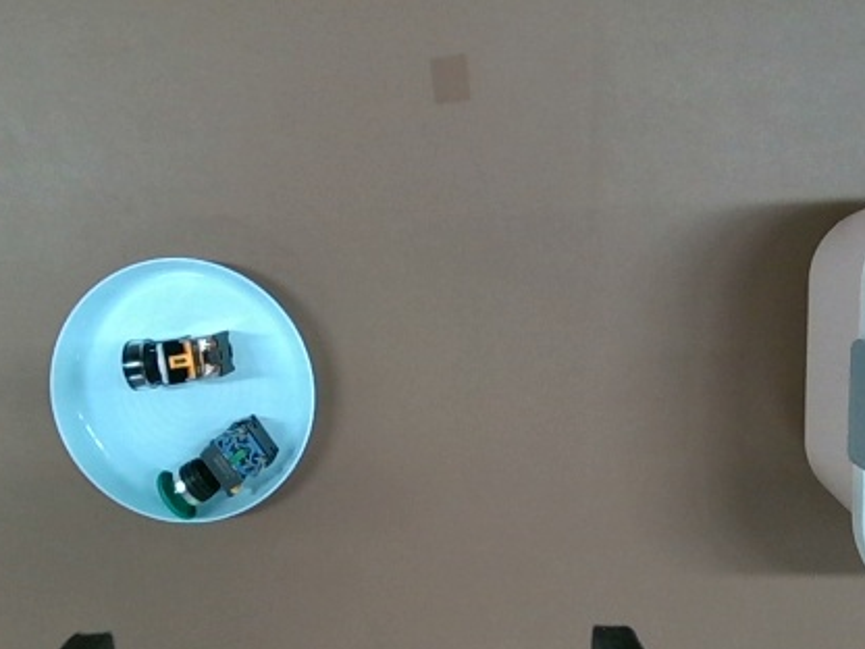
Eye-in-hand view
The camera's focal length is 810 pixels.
Judging by eye, the light blue plate at (84, 435) is 56.7 cm from the camera.
To fit around the light blue plate at (84, 435), the fingers should spread 18.5 cm.
The orange switch at (181, 362) lies at a distance from the light blue plate at (84, 435) of about 10.4 cm.
